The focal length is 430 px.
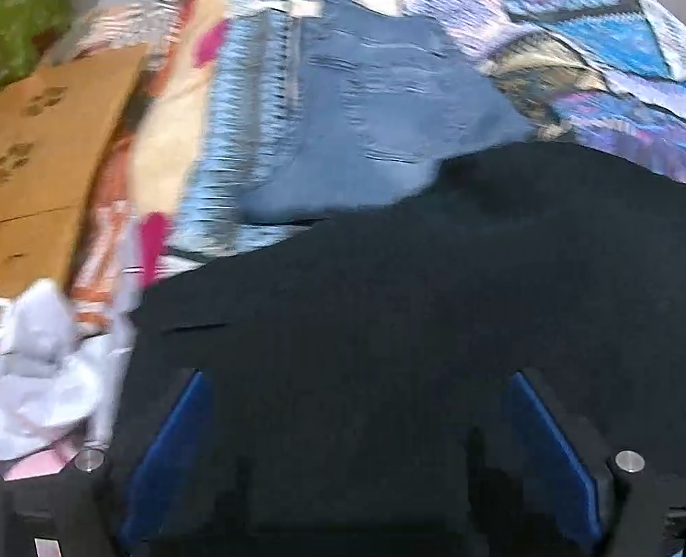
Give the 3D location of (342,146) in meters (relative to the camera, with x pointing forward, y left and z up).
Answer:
(0.367, 0.001, 0.118)

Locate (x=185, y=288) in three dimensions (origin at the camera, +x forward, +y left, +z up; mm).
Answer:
(247, 96, -7)

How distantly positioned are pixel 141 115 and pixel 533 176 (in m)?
0.55

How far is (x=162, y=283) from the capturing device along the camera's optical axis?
25.4 centimetres

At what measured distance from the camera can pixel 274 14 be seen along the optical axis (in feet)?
1.51

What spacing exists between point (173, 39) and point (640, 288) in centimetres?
78.5

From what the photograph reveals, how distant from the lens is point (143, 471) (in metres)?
0.07

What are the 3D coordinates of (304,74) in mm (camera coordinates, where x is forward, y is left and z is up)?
(409, 42, 214)

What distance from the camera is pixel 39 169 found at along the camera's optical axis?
40.0 centimetres

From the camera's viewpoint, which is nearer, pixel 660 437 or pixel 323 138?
pixel 660 437

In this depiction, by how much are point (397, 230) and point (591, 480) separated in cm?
17.4

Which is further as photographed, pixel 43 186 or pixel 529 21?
pixel 529 21

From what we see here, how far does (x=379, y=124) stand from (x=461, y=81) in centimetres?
11.2

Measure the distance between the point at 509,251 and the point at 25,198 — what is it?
48.6 centimetres

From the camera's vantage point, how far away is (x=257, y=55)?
1.415 ft

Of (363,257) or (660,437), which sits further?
(363,257)

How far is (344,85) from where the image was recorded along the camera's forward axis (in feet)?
1.33

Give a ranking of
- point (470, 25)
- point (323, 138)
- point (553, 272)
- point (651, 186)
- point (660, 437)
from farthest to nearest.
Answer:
1. point (470, 25)
2. point (323, 138)
3. point (651, 186)
4. point (553, 272)
5. point (660, 437)

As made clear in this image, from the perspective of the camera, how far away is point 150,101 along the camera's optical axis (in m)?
0.58

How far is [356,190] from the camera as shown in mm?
338

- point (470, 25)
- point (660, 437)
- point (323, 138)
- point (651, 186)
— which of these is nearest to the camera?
point (660, 437)

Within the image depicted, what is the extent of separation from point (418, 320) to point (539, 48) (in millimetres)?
351

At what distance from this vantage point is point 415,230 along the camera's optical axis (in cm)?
22.0
